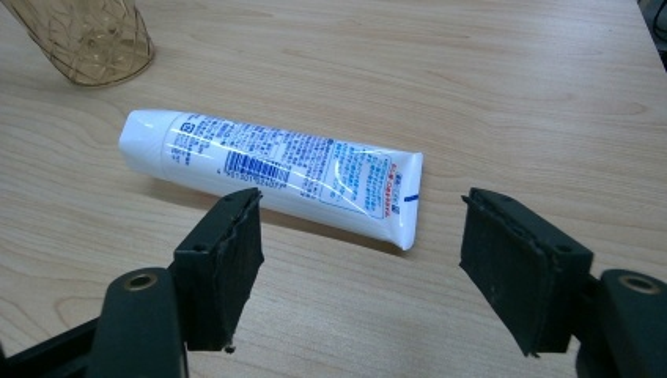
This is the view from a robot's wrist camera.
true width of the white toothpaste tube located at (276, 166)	4.0cm
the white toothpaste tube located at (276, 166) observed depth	16.5cm
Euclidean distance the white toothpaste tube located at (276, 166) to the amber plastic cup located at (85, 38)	18.4cm
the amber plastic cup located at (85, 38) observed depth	23.4cm
